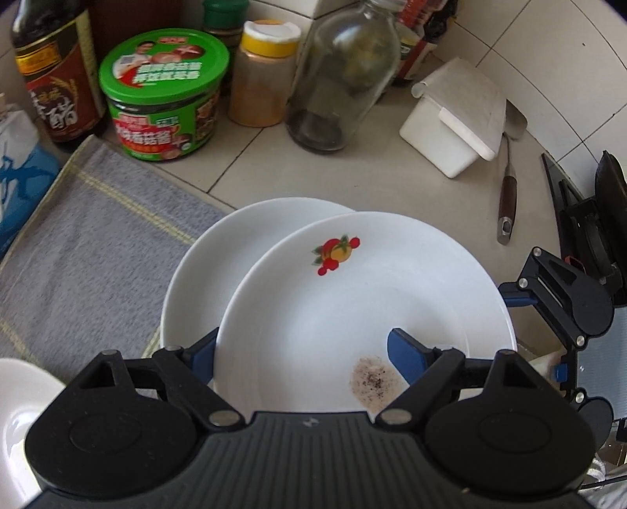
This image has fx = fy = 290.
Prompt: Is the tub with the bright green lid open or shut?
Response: Shut

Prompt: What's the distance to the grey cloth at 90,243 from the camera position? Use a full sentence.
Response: The depth of the grey cloth at 90,243 is 0.176 meters.

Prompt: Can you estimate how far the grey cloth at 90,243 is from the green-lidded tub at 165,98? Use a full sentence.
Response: The vector from the green-lidded tub at 165,98 to the grey cloth at 90,243 has a length of 0.119 meters.

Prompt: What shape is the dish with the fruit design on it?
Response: Round

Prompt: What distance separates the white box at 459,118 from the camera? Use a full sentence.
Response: From the look of it, the white box at 459,118 is 0.242 meters from the camera.

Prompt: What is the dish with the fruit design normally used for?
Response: It is normally used for serving or holding food.

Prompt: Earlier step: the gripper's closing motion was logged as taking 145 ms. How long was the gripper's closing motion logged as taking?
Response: It was logged as taking 145 ms.

